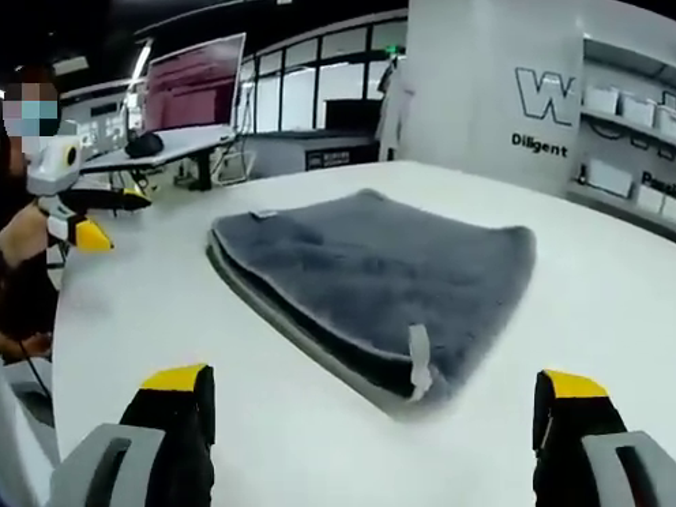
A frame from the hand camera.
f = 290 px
measured distance the surface at (389, 393) to the white tag @ (420, 359) = 5.2 cm
the white tag @ (420, 359) observed depth = 14.5 cm
distance from camera to the surface at (356, 251) = 34.2 cm
camera depth of the surface at (611, 211) = 151.4 cm
measured depth of the surface at (375, 70) = 330.6 cm
the surface at (438, 98) / the surface at (356, 251) distance = 259.3 cm
dist the surface at (611, 211) to the surface at (236, 48) = 262.5 cm
